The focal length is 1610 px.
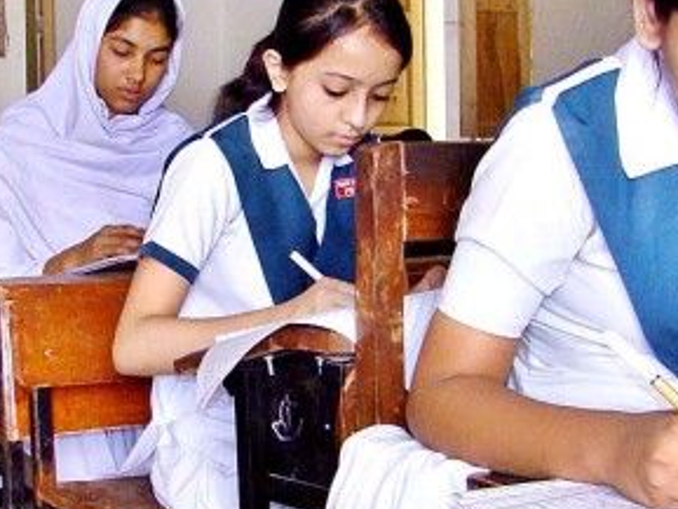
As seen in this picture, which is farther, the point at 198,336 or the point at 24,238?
the point at 24,238

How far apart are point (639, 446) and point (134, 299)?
118 cm

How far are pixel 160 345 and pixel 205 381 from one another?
406mm

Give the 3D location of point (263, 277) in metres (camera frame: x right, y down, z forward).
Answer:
(-0.11, 0.03, 2.28)

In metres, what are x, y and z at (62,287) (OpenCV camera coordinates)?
(-0.40, 0.05, 2.35)

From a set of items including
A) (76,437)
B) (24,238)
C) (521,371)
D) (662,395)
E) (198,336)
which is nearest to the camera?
(662,395)

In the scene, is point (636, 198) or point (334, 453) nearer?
point (636, 198)

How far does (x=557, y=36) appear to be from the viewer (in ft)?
26.1

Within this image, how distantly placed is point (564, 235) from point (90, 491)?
1201mm

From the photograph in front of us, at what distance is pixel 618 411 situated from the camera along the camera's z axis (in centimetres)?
131

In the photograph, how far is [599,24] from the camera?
305 inches

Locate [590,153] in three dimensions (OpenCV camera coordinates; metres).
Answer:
(0.21, -0.08, 1.35)

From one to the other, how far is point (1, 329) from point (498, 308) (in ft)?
3.85

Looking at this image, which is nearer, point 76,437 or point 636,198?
point 636,198

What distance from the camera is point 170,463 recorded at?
87.4 inches

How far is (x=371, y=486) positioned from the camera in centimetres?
137

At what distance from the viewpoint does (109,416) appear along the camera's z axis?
251 cm

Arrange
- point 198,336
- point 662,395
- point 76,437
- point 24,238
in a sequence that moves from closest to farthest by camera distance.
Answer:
point 662,395 → point 198,336 → point 76,437 → point 24,238

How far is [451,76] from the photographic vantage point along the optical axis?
9351mm

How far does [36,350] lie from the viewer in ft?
7.73

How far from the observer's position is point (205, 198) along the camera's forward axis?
87.9 inches

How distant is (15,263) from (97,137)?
37cm

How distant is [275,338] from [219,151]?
612 millimetres
